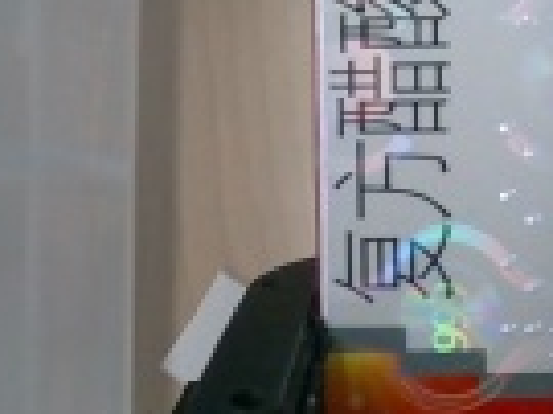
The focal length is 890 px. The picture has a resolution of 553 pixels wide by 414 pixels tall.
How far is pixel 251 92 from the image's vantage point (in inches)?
10.15

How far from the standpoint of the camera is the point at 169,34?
267mm

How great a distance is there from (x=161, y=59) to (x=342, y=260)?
18.6 cm

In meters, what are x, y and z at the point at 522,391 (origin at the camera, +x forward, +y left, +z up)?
(0.086, -0.025, -0.019)

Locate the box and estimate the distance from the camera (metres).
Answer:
(514, 403), 0.086 metres

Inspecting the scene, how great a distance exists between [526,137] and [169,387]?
0.186 m

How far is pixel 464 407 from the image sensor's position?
87mm

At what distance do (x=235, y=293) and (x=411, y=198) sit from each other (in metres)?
0.166

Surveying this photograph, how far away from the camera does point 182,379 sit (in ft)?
0.834

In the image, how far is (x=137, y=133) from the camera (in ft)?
0.877

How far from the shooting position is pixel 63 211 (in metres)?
0.272

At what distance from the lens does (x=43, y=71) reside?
0.914 ft

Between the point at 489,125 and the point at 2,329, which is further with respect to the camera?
the point at 2,329

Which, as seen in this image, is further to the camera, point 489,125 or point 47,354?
point 47,354

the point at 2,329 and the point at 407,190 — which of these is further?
the point at 2,329

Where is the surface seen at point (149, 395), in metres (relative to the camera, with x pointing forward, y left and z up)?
(0.258, 0.035, -0.054)

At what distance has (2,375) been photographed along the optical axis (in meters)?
0.273
